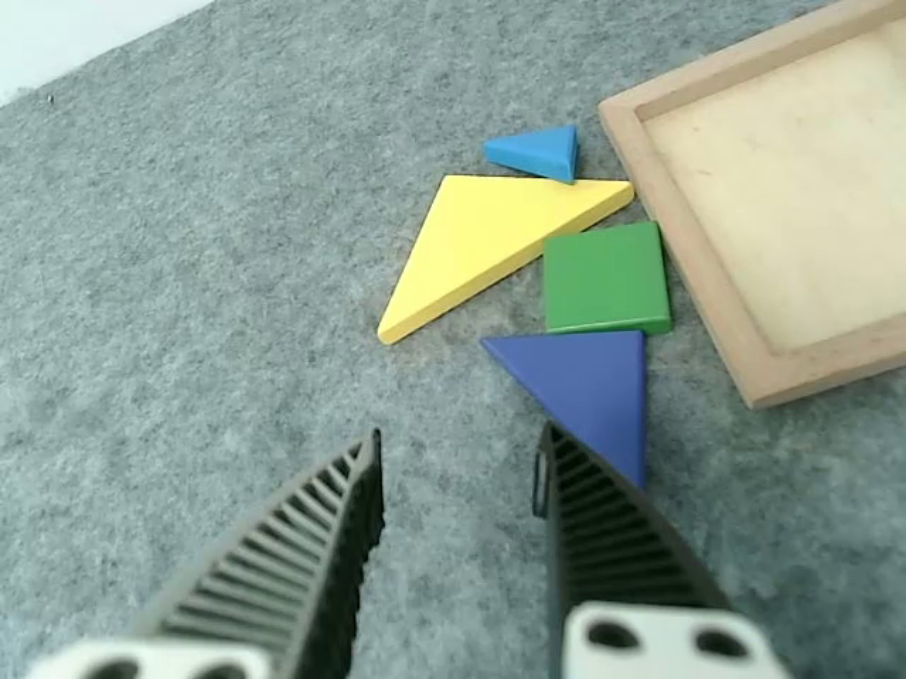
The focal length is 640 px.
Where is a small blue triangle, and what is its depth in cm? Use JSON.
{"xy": [545, 152], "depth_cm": 20.8}
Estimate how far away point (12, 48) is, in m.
0.376
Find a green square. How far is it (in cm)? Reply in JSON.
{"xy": [605, 283], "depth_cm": 18.2}
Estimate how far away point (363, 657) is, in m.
0.163
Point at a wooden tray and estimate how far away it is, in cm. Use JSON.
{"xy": [762, 152], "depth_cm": 18.5}
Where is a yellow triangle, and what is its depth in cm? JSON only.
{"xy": [486, 227], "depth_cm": 20.7}
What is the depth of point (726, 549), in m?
0.147
